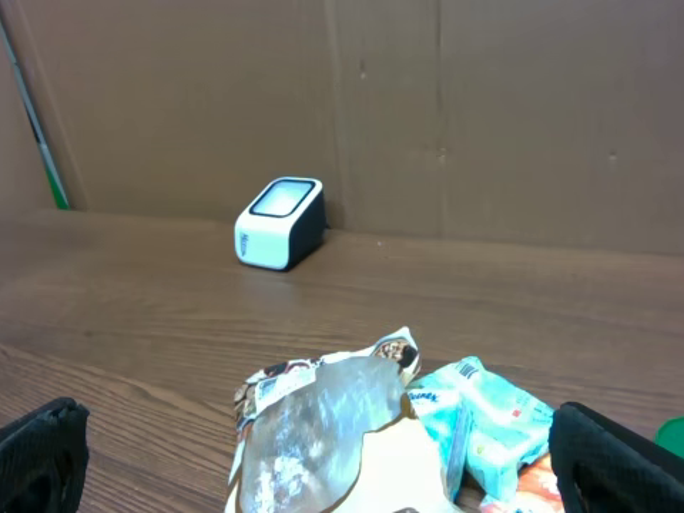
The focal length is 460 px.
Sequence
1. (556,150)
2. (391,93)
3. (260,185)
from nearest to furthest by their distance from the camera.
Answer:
(556,150), (391,93), (260,185)

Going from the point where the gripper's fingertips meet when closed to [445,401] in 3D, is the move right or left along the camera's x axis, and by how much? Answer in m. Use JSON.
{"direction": "right", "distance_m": 0.068}

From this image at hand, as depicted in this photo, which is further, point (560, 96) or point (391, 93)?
point (391, 93)

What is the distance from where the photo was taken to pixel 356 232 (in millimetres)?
690

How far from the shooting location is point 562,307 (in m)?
0.47

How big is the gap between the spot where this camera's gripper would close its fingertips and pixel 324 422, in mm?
201

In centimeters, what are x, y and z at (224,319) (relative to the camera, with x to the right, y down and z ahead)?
(-12.8, 6.9, 50.0)

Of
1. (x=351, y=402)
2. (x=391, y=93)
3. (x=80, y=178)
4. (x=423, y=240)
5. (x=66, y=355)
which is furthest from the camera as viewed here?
(x=80, y=178)

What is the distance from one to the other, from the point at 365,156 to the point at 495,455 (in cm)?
46.2

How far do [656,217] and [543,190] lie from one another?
12.3cm

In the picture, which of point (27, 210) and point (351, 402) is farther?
point (27, 210)

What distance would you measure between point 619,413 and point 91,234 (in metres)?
0.81

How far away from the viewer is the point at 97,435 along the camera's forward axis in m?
0.36

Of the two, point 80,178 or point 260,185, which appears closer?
point 260,185

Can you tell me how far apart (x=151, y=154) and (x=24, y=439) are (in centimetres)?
85.0

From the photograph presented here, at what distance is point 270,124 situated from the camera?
0.70 meters

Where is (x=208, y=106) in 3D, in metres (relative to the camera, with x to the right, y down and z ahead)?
(-0.215, -0.242, 0.736)

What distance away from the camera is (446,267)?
22.29 inches

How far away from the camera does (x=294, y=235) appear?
585 mm

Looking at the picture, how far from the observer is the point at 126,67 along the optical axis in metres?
0.78

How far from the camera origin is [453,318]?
464 mm

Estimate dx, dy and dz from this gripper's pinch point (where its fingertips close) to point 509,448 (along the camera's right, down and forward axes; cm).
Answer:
(10.2, 7.9, 18.1)

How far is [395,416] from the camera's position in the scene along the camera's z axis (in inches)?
10.28

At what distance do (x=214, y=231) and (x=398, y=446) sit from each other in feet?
1.90

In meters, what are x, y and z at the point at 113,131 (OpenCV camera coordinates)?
(-0.436, -0.237, 0.863)

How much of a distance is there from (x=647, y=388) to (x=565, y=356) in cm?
6.1

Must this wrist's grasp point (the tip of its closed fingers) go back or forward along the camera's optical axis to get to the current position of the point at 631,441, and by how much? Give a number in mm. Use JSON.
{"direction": "back", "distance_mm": 19}
